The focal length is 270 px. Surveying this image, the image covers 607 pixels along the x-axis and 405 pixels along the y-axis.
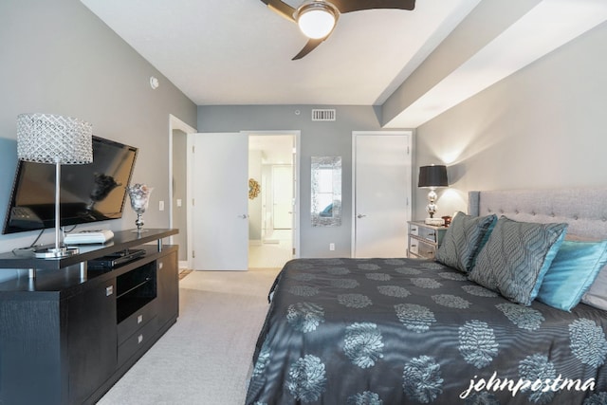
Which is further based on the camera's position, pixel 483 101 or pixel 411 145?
pixel 411 145

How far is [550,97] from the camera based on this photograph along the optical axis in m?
2.01

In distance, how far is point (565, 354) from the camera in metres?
1.25

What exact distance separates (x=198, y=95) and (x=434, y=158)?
138 inches

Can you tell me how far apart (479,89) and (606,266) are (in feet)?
6.49

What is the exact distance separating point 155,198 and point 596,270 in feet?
12.2

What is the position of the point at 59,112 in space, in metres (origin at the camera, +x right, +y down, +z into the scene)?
(-1.69, -0.62, 1.89)

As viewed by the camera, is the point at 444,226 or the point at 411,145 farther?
the point at 411,145

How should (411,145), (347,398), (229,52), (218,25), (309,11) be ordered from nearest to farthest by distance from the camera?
(347,398), (309,11), (218,25), (229,52), (411,145)

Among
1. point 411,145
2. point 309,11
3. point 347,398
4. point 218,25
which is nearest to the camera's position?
point 347,398

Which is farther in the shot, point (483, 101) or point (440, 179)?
point (440, 179)

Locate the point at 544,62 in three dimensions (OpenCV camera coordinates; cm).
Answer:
(180, -105, 204)

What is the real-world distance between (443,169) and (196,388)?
3.22 m

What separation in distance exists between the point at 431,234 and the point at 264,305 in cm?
216

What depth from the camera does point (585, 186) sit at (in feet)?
5.75

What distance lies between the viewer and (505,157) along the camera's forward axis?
2449mm

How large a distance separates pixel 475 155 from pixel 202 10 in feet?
9.49

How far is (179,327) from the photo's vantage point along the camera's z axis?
101 inches

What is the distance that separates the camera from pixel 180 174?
4.32 metres

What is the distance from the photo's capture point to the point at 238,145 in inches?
170

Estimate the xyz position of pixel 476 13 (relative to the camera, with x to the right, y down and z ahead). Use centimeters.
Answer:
(132, -144, 208)

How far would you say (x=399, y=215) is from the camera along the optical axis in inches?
176

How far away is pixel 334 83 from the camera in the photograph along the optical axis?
3.58m
